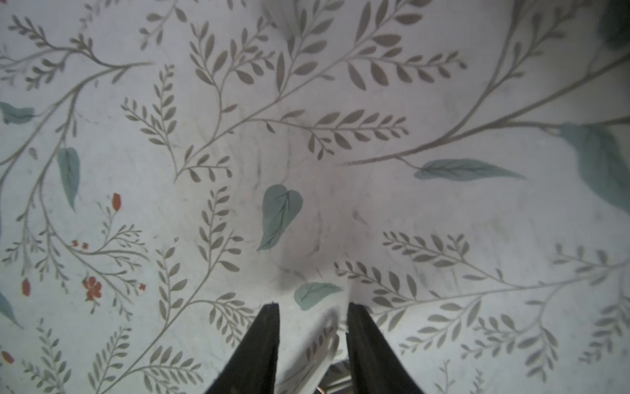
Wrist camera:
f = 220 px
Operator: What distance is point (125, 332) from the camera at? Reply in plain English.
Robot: The estimated depth of point (125, 332) from the camera is 12.4 centimetres.
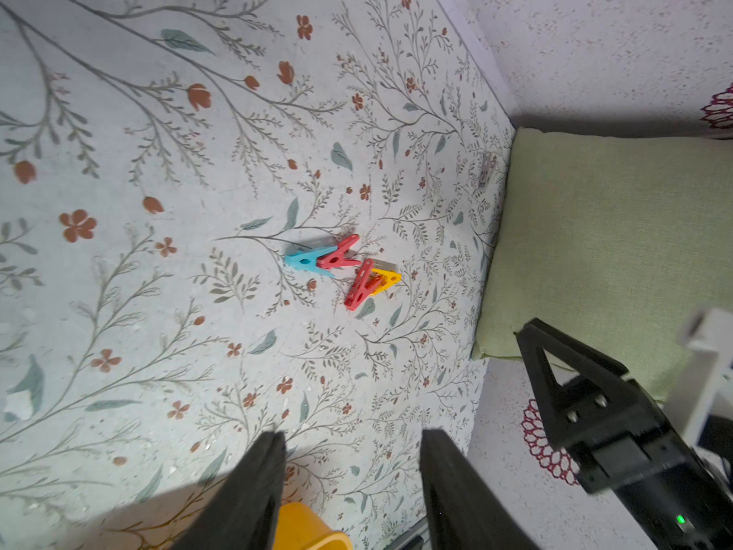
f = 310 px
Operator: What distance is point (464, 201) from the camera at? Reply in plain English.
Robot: The estimated depth of point (464, 201) from the camera is 48.9 centimetres.
